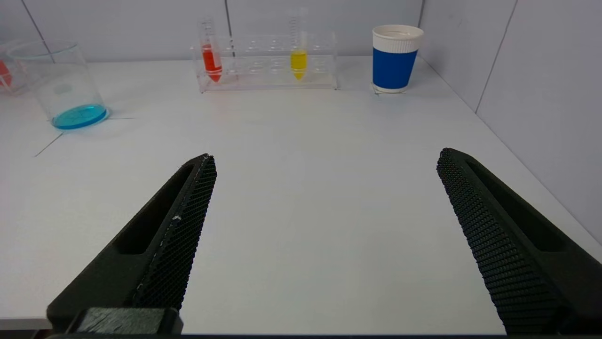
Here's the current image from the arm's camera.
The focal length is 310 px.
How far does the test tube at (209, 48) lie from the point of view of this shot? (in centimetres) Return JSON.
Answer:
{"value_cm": 49.7}
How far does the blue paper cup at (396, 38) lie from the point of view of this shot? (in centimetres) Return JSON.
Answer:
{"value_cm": 44.3}
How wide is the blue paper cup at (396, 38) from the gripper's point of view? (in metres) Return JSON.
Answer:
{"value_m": 0.063}
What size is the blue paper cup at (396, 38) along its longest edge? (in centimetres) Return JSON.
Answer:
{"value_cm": 10.7}
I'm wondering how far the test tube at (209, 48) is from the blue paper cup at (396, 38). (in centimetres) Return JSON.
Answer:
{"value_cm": 29.2}
